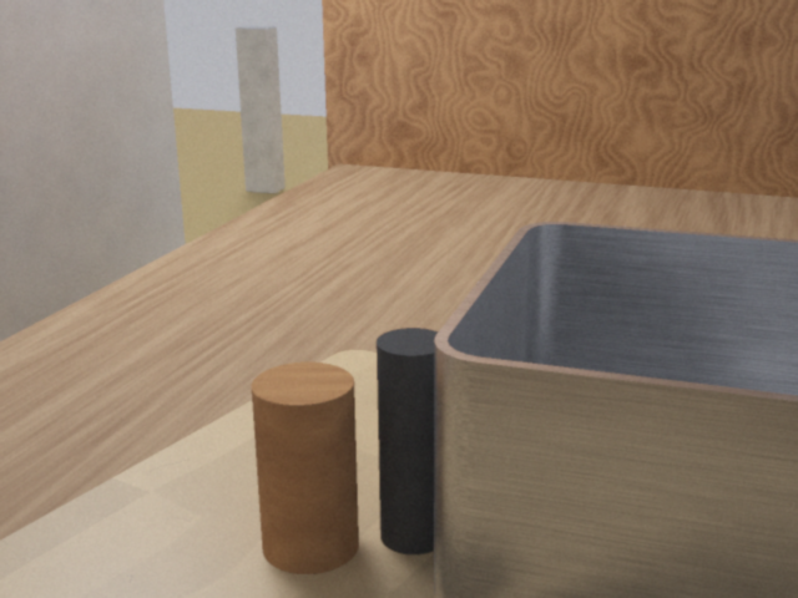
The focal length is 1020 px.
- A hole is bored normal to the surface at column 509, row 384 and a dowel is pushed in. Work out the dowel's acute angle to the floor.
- 0 deg
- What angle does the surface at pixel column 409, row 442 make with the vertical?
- 0 deg
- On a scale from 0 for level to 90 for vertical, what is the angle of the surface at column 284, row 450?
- 90 deg
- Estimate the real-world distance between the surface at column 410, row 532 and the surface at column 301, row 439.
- 6.3 cm
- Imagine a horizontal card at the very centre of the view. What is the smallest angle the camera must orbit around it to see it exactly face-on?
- 70 deg
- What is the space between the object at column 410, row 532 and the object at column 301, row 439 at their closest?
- 0.9 cm
